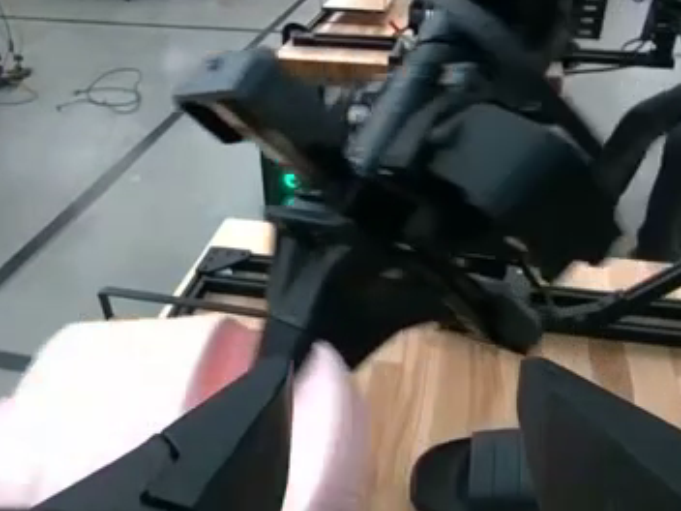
Give me the range from the camera to the point at (312, 167). I need it in centimetres. Leave out the unit.

19.9

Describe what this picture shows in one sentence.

A wrist or gripper camera looks past dark gripper fingers at a blurry black robotic arm over a striped wooden tabletop, with a pale pink and white object at the lower left and a grey floor behind.

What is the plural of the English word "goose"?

Geese

What depth does the camera see the table at (647, 382) at? I need it in centimetres. Leave out the unit.

71.3

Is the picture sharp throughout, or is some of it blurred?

Some of it is blurred, especially the dark robotic equipment in the middle and the pale pink and white item at the lower left.

